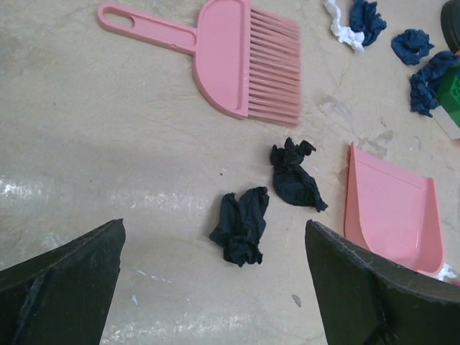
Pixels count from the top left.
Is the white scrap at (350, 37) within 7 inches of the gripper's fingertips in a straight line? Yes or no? No.
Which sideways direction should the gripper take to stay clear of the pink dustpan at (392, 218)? Left.
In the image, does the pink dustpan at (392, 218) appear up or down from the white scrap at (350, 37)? Down.
